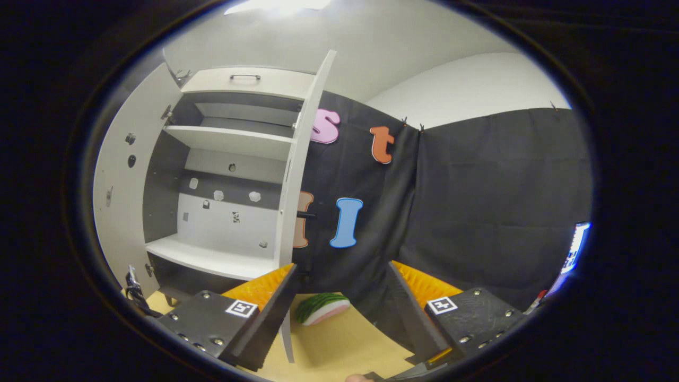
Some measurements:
Prompt: I want to know how far the surface at (331,95) is from the camera.
[a] 60 cm
[b] 121 cm
[c] 171 cm
[d] 85 cm
Response: [d]

Prompt: When you look at this picture and think about how far things are from the camera, which would you say is nearer, the surface at (362,84) or the surface at (357,158)?
[a] the surface at (362,84)
[b] the surface at (357,158)
Response: [b]

Prompt: Depth to the surface at (360,171), please.
[a] 90 cm
[b] 37 cm
[c] 58 cm
[d] 24 cm
Response: [a]

